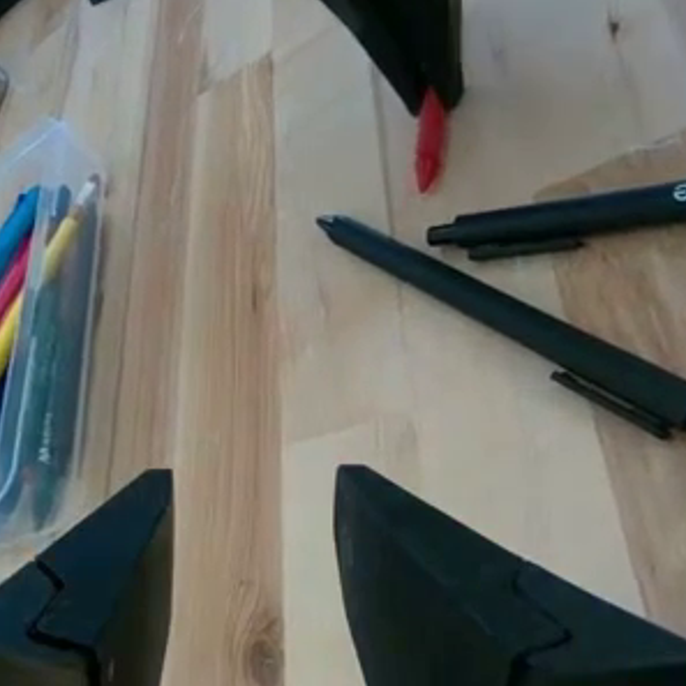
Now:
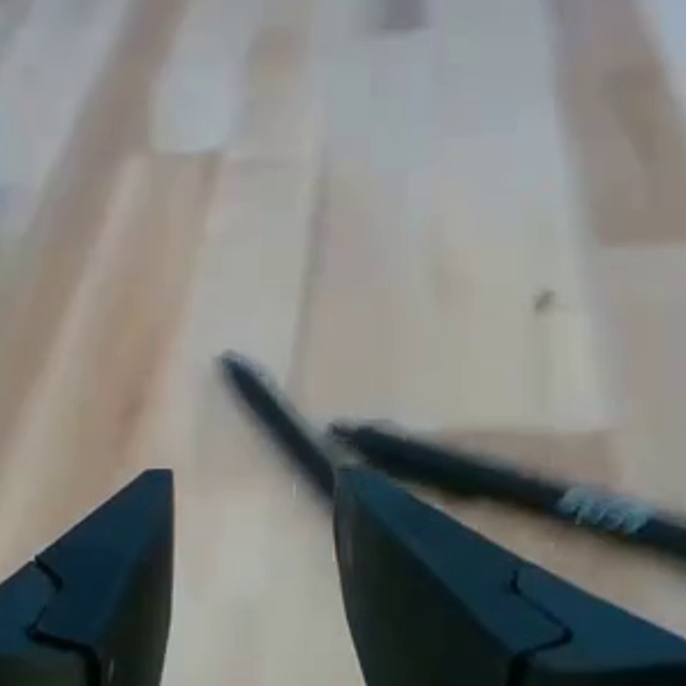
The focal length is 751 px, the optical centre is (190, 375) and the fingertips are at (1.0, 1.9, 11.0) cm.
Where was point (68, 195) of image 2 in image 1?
[157, 152]
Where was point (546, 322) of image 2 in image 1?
[622, 47]
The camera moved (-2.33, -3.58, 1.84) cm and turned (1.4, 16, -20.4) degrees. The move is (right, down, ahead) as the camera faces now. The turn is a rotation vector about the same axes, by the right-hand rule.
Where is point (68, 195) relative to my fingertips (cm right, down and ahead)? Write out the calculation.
In image 1: (157, 152)
Lens distortion: small
Without the rotation = (157, 152) rotated by (-1.4, -16, 20.4) degrees = (26, 128)
Disparity in y = 128 - 195 = -67 px
Pixels from centre = 128 - 375 = -247 px
Depth = (focal length · move down - pixels from centre · move ahead) / disparity = (751 · (-3.58) - (-247) · 1.84) / (-67) = (-2688.58 - (-454.48)) / (-67) = -2234.1 / (-67) = 33.3 cm
Right of the camera = (x - centre x) · depth / focal length = (68 - 190) · 33.3 / 751 = -5.4 cm
Down from the camera = (y - centre y) · depth / focal length = (195 - 375) · 33.3 / 751 = -8.0 cm
Offset = (right, down, depth) - fingertips = (-5.4, -8.0, 33.3) - (1.0, 1.9, 11.0) = (-6.4, -9.9, 22.3) cm
Would closing now pinch that exact spot? no
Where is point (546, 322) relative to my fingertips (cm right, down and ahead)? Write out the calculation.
In image 1: (622, 47)
Lens distortion: small
Without the rotation = (622, 47) rotated by (-1.4, -16, 20.4) degrees = (447, 221)
Disparity in y = 221 - 322 = -101 px
Pixels from centre = 221 - 375 = -154 px
Depth = (focal length · move down - pixels from centre · move ahead) / disparity = (751 · (-3.58) - (-154) · 1.84) / (-101) = (-2688.58 - (-283.36)) / (-101) = -2405.22 / (-101) = 23.8 cm
Right of the camera = (x - centre x) · depth / focal length = (546 - 190) · 23.8 / 751 = 11.3 cm
Down from the camera = (y - centre y) · depth / focal length = (322 - 375) · 23.8 / 751 = -1.7 cm
Offset = (right, down, depth) - fingertips = (11.3, -1.7, 23.8) - (1.0, 1.9, 11.0) = (10.3, -3.6, 12.8) cm
Would closing now pinch that exact spot? no
